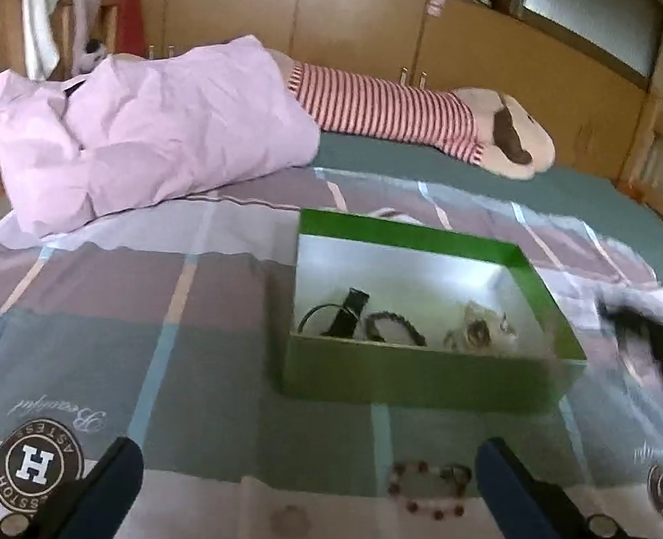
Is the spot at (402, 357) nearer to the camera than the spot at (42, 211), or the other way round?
The spot at (402, 357).
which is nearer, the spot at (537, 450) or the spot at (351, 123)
The spot at (537, 450).
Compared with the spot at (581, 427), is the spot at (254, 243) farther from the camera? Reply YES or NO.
YES.
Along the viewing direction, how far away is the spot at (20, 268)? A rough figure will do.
Approx. 386 millimeters.
